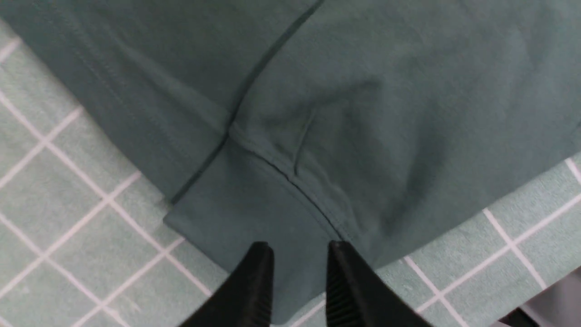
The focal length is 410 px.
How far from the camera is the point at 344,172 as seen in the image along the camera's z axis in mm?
214

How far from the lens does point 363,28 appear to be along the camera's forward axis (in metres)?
0.20

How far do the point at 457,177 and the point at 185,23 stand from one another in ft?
0.51

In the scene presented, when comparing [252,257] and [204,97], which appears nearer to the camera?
[252,257]

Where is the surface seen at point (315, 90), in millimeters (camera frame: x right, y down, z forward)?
(11, -39, 204)

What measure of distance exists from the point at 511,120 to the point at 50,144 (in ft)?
0.76

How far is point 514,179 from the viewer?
217 mm

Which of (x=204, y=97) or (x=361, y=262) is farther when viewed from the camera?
(x=204, y=97)

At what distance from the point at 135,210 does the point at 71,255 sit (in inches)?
1.73

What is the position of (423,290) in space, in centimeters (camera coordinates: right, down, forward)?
(7.5, 7.1, 23.8)

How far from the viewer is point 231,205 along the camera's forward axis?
8.44 inches

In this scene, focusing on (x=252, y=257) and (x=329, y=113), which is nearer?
(x=252, y=257)

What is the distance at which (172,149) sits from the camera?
0.21m

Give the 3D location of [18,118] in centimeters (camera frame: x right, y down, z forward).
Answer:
(-13.5, -2.5, 20.1)

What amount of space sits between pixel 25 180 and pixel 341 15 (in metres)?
0.18

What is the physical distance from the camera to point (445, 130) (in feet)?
0.69

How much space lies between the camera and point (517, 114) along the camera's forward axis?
0.676 feet

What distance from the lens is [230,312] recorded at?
7.8cm

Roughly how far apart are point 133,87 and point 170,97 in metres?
0.02

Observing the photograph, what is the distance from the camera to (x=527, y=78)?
0.659 ft

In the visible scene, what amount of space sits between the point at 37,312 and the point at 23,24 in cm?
15.2
